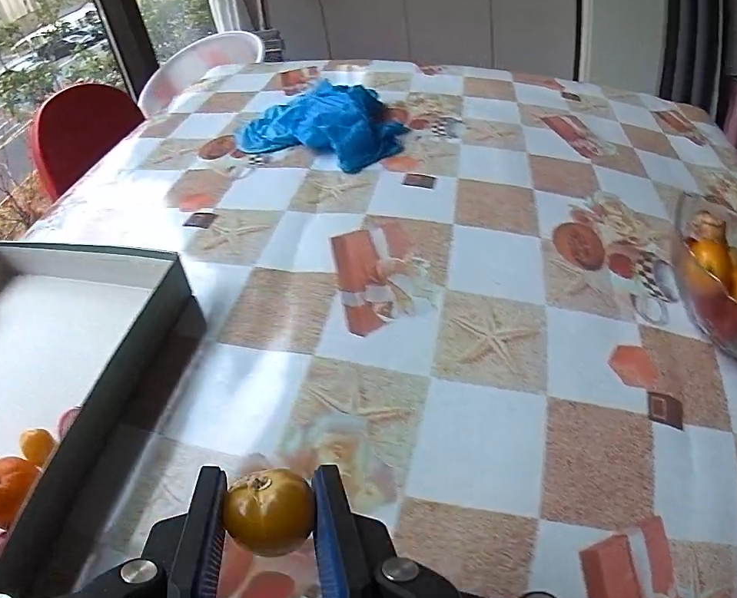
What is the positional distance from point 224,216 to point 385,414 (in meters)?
0.218

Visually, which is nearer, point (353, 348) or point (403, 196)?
point (353, 348)

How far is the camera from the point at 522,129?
44.7cm

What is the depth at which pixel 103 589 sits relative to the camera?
0.189 ft

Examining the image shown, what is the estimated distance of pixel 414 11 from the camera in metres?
1.391

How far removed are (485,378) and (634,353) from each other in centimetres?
10.0

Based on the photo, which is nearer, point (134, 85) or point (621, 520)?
point (621, 520)

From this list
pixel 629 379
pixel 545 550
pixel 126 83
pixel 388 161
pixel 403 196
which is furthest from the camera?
pixel 126 83

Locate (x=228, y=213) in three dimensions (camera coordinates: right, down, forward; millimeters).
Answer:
(-109, -70, 361)

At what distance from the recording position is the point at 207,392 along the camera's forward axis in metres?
0.240

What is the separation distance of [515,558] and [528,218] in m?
0.241

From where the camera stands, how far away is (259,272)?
307mm

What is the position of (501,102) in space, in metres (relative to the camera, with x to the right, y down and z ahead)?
(0.161, -0.226, 0.499)

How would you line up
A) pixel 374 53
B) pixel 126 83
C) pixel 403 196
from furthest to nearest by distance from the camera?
pixel 374 53, pixel 126 83, pixel 403 196

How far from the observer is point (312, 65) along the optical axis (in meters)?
0.617

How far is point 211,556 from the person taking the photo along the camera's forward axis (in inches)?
3.13

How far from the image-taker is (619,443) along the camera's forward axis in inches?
8.26

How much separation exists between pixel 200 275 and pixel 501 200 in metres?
0.232

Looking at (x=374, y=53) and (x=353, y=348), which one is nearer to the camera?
(x=353, y=348)

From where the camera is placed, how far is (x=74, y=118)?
2.768 ft

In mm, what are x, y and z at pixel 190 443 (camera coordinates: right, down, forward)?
(-88, 73, 218)

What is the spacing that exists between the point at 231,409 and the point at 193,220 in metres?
0.187

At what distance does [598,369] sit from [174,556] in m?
0.237
